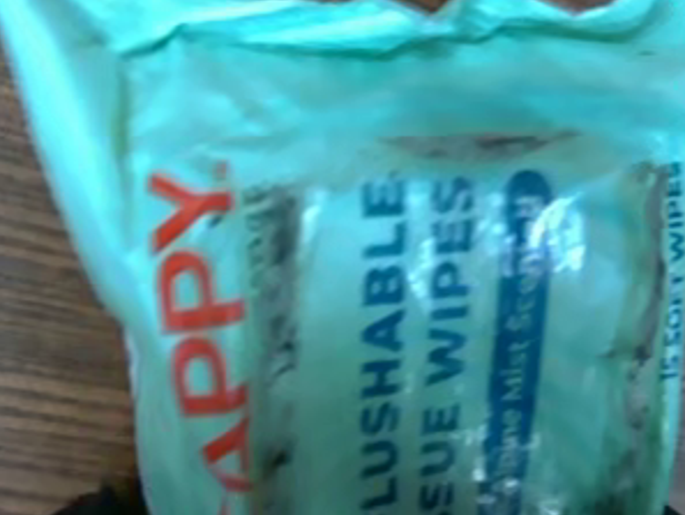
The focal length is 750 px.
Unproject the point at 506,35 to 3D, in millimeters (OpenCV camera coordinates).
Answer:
(18, -25, 83)

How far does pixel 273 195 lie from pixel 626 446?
0.04 m

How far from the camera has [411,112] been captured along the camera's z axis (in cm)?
7.3

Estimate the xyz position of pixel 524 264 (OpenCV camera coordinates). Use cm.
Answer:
(1.7, 0.1, 6.7)

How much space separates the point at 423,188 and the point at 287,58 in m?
0.02

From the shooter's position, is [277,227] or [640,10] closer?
[277,227]

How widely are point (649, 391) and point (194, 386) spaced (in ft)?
0.15

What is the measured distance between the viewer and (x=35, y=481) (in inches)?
3.89

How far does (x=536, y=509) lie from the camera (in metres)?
0.07

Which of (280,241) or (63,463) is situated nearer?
(280,241)

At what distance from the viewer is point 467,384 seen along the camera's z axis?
2.70 inches

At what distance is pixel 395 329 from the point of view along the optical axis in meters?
0.07

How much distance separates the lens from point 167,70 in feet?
0.25

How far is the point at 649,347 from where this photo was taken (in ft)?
0.25

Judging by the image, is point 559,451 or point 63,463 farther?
point 63,463

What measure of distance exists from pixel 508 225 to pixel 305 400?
2.4cm

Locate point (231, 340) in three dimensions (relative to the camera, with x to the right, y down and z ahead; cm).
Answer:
(-1.0, 0.8, 6.9)

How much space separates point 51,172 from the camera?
3.18 inches

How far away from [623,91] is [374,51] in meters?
0.03

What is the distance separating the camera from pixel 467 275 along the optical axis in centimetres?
6.6
